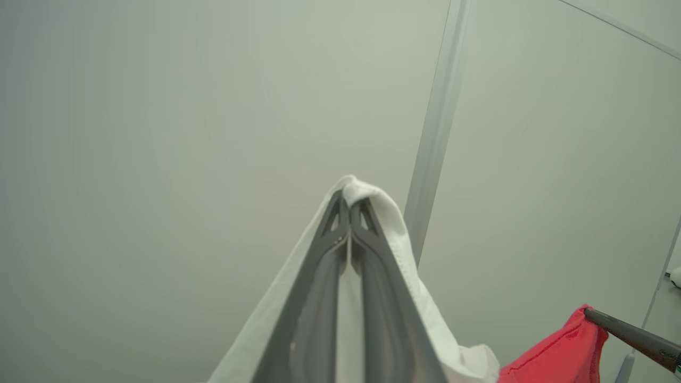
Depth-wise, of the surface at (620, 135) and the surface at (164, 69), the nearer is the surface at (164, 69).
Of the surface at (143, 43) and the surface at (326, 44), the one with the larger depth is the surface at (326, 44).
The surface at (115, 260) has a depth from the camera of 449 mm.
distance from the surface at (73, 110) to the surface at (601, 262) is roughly 1460 mm
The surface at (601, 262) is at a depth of 861 mm.
